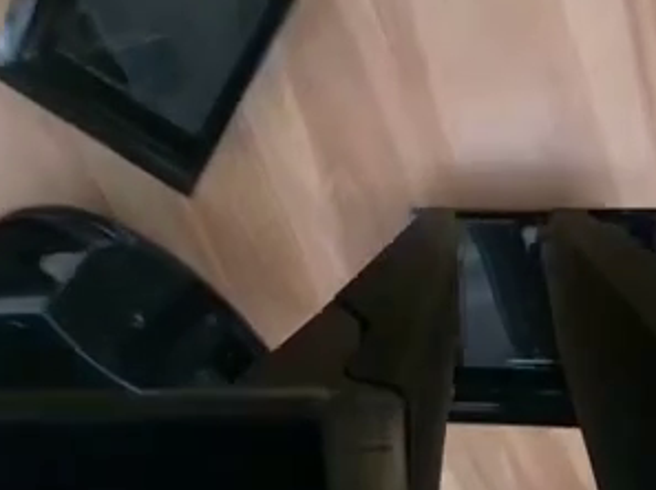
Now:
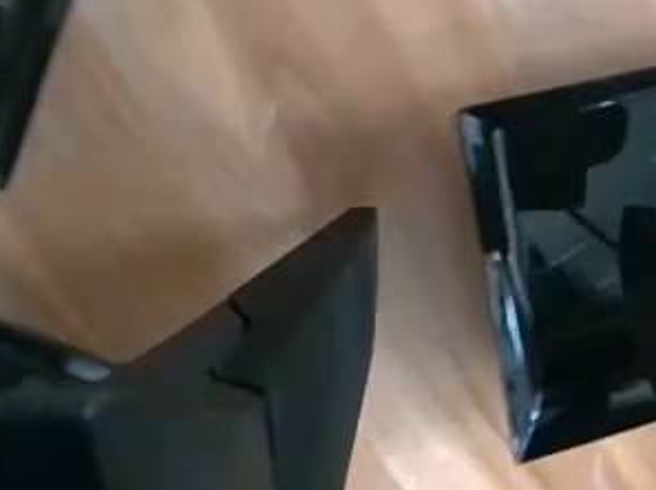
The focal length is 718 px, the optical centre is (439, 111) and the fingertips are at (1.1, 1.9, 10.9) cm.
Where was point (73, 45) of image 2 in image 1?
[239, 132]
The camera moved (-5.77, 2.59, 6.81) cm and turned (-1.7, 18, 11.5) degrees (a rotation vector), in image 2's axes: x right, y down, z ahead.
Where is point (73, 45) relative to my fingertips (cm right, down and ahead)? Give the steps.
Match in image 1: (239, 132)
Lens distortion: small
With the camera's turn undone = (239, 132) rotated by (1.7, -18, -11.5) degrees = (-27, 183)
Parallax in y = 183 - 45 = 138 px
Pixels from centre = 183 - 111 = 72 px
Depth = (focal length * move down - pixels from centre * move ahead) / parallax = (718 * 2.59 - 72 * 6.81) / 138 = (1859.62 - 490.32) / 138 = 1369.3 / 138 = 9.9 cm
Right of the camera = (x - centre x) * depth / focal length = (73 - 439) * 9.9 / 718 = -5.0 cm
Down from the camera = (y - centre y) * depth / focal length = (45 - 111) * 9.9 / 718 = -0.9 cm
Offset = (right, down, depth) - fingertips = (-5.0, -0.9, 9.9) - (1.1, 1.9, 10.9) = (-6.1, -2.8, -1.0) cm
Is that point where the fingertips would close? no
